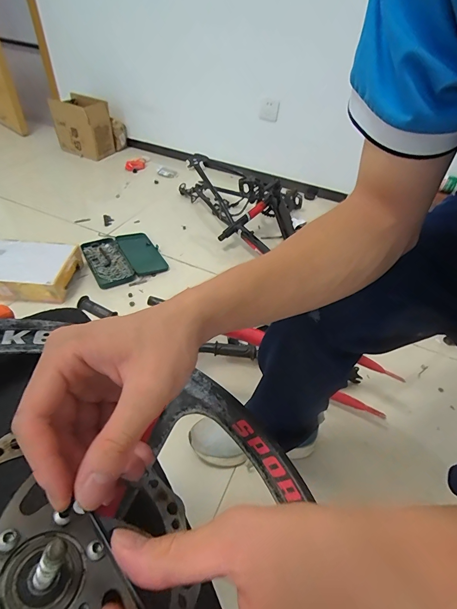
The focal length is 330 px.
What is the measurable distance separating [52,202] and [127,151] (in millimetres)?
544

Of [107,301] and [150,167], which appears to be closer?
[107,301]

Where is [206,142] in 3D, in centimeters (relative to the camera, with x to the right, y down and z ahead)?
(-14.0, -105.2, 211.6)

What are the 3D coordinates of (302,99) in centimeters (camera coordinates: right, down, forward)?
(33.8, -94.1, 149.2)

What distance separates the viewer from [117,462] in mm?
162

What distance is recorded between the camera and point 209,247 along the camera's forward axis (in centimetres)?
130.3

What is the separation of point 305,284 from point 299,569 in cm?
18.7

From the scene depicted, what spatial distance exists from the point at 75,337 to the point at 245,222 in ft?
3.766

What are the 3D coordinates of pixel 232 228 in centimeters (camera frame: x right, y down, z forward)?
(1.6, -28.4, 122.3)

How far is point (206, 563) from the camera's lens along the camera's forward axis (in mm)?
135

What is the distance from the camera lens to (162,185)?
1601mm

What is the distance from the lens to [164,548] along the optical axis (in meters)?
0.141

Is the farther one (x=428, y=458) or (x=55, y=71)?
(x=55, y=71)

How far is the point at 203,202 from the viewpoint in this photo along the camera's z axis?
150.9 cm

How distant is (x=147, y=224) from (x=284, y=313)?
1193 millimetres

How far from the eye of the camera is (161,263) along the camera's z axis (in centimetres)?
116.4

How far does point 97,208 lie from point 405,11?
1706mm

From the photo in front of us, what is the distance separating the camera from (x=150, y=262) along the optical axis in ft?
3.812

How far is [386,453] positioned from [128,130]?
1943 mm

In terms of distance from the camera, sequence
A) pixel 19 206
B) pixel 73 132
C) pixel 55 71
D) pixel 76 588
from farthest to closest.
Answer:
pixel 55 71
pixel 73 132
pixel 19 206
pixel 76 588

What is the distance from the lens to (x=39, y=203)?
152.6 cm

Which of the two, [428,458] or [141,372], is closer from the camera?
[141,372]

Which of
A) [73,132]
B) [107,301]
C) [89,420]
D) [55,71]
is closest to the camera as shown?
[89,420]
